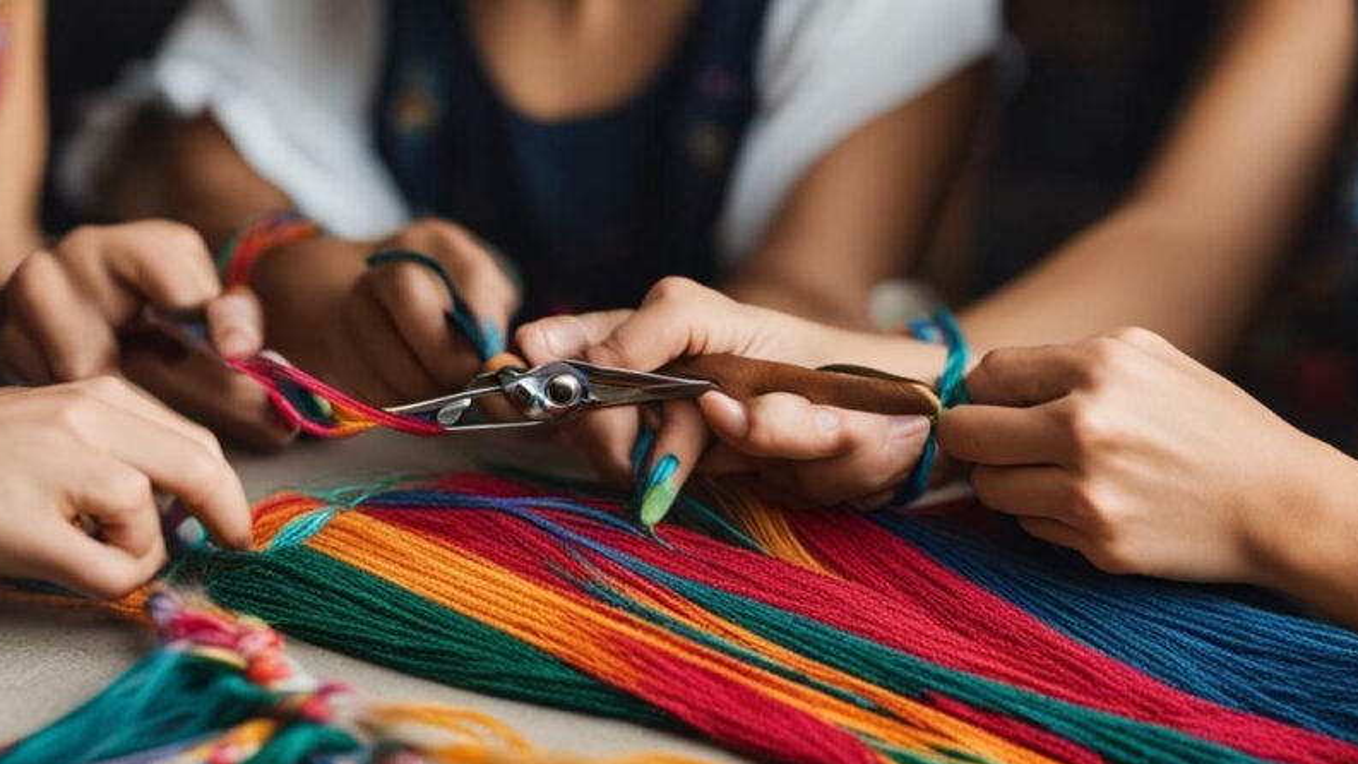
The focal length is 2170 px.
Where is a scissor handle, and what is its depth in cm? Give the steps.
Position in the image: (810, 382)
Opposite edges: (667, 365), (937, 401)
Size in pixels = √((937 − 667)² + (401 − 365)²) = 272 px
Actual size ≈ 8.2 cm
Depth = focal length × actual size / size in pixels = 2170 × 8.2 / 272 = 65.4 cm
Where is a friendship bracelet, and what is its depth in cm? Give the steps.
Position in the image: (944, 391)
Opposite edges: (917, 499), (951, 314)
Size in pixels = √((951 − 917)² + (499 − 314)²) = 188 px
Actual size ≈ 6.0 cm
Depth = focal length × actual size / size in pixels = 2170 × 6.0 / 188 = 69.3 cm
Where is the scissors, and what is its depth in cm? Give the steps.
Position in the image: (661, 386)
Opposite edges: (394, 408), (930, 386)
Size in pixels = √((930 − 394)² + (408 − 386)²) = 536 px
Actual size ≈ 16.2 cm
Depth = focal length × actual size / size in pixels = 2170 × 16.2 / 536 = 65.6 cm
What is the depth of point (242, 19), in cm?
100.8
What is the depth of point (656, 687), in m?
0.609
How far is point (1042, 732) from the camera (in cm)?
60.5
